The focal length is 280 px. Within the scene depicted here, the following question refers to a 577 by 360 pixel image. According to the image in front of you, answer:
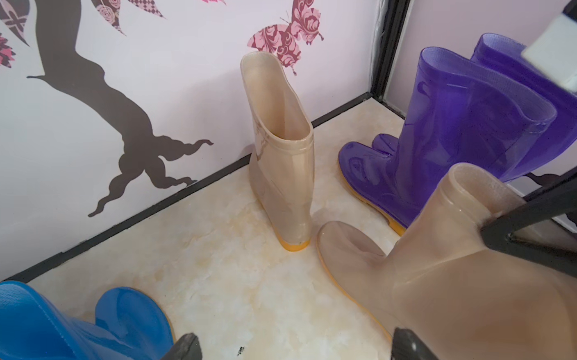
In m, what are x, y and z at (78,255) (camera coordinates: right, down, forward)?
(-0.363, 0.124, 0.475)

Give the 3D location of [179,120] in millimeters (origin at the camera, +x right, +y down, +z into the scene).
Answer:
(-200, -102, 513)

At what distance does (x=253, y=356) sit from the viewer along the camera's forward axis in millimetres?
379

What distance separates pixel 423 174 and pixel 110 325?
46.6cm

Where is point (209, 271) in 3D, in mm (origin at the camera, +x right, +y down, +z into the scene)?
(-132, 144, 456)

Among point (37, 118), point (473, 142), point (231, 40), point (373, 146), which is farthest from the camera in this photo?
point (373, 146)

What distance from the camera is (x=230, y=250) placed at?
479mm

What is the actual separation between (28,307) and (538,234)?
1.060ft

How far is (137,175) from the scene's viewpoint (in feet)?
1.699

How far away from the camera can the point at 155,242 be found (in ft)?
1.604

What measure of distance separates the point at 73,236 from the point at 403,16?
811mm

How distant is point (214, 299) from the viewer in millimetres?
429

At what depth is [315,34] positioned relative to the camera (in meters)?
0.598

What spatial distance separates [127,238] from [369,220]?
444 mm

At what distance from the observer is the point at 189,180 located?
1.926 feet

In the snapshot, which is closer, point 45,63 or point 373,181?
point 45,63

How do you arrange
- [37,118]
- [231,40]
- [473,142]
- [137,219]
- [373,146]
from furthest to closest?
[373,146] > [137,219] > [231,40] > [37,118] > [473,142]

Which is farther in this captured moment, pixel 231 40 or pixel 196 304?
pixel 231 40

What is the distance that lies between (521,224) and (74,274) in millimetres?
588

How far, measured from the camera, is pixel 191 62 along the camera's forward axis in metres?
0.471

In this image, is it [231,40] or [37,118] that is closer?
[37,118]

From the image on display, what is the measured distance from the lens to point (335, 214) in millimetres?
524

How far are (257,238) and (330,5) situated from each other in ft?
1.514
